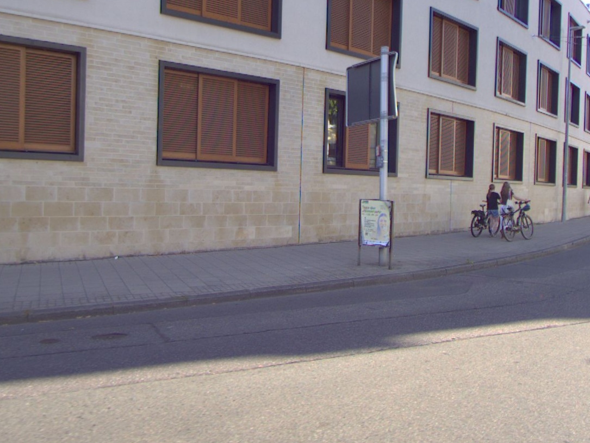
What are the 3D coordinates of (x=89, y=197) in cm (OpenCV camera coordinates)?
(-394, -44, 1013)

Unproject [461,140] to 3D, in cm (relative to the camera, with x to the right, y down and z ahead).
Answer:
(575, -271, 1869)

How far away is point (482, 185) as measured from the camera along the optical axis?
1950 centimetres

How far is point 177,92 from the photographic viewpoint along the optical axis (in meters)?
11.2

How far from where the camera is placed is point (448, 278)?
9.40 m

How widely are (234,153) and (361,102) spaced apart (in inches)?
123

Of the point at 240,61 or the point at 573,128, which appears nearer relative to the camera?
the point at 240,61

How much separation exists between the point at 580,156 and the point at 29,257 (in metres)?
30.7

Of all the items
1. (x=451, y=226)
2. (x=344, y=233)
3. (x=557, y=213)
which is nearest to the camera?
(x=344, y=233)

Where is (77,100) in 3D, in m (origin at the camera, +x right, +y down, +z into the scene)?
(-4.08, -2.16, 9.77)

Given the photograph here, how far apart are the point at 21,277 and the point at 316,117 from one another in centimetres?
795

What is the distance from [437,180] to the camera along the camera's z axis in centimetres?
1732

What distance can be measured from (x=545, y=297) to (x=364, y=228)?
3.57 metres

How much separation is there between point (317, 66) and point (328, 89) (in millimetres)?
981

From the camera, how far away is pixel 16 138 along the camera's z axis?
943 centimetres

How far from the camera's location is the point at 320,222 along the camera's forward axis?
13749 millimetres

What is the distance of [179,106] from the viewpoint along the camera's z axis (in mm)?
11314

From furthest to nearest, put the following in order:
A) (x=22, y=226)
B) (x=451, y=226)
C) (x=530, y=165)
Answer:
(x=530, y=165)
(x=451, y=226)
(x=22, y=226)

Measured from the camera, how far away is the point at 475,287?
852 cm

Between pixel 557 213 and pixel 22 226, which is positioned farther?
pixel 557 213

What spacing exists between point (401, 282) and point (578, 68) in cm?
2586

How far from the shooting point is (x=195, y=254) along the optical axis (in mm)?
10212

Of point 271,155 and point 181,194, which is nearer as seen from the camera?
point 181,194
